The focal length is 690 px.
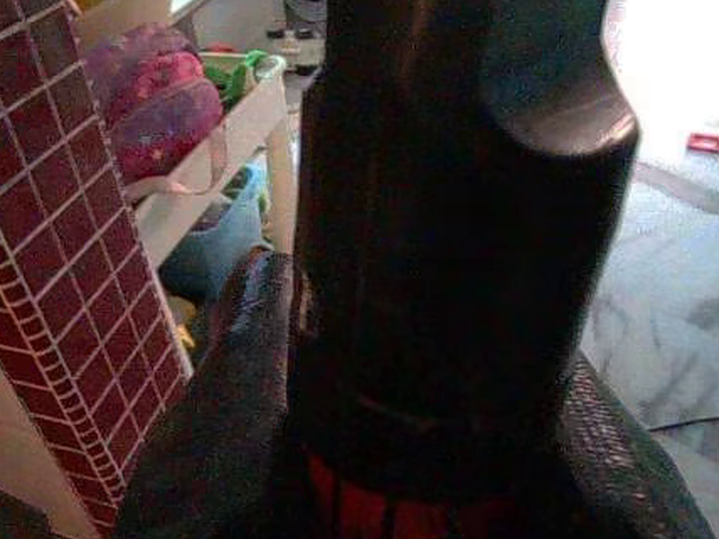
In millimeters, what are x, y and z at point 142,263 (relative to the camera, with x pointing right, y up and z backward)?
(-220, 6, -690)

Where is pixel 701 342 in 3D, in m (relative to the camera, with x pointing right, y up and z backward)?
(0.520, -0.112, -1.072)

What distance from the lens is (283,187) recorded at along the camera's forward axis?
3.751 feet

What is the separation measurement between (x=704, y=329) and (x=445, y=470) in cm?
116.2

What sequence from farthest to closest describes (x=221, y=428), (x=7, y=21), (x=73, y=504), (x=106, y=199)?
(x=73, y=504), (x=106, y=199), (x=7, y=21), (x=221, y=428)

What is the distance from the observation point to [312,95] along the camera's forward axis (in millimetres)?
60

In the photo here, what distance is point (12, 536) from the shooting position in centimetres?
85.4

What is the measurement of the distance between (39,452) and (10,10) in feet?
1.46

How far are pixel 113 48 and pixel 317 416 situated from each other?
2.749ft

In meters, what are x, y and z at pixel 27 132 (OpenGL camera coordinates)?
(-0.246, 0.102, -0.500)

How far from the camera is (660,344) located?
1074 millimetres

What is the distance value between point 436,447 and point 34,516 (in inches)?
37.35

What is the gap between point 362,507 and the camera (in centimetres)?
6.2

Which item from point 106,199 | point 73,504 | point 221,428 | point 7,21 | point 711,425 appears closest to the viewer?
point 221,428

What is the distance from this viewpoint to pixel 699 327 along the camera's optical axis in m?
1.09

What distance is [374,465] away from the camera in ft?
0.20

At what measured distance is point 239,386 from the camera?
0.07 m

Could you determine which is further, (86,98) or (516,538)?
(86,98)

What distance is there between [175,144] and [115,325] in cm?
26.7

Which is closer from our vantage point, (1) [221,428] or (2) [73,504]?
(1) [221,428]

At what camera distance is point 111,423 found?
671 mm

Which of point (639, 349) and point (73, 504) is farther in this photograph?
point (639, 349)

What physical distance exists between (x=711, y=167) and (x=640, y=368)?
594mm
